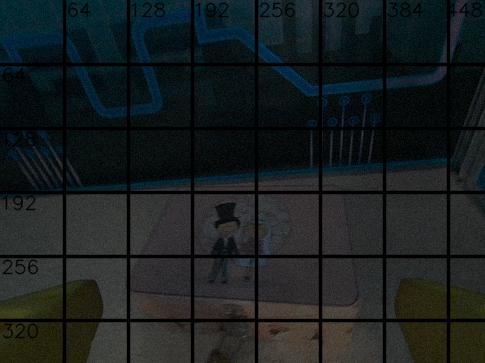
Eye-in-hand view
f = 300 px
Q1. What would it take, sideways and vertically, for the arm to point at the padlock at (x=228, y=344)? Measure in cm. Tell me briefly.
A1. Move 2.0 cm to the left and 24.4 cm down to align with the padlock at (x=228, y=344).

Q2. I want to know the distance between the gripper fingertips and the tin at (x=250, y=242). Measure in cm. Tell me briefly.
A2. 25.4 cm, roughly.

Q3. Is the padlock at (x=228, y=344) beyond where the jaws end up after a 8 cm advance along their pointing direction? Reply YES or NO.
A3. YES

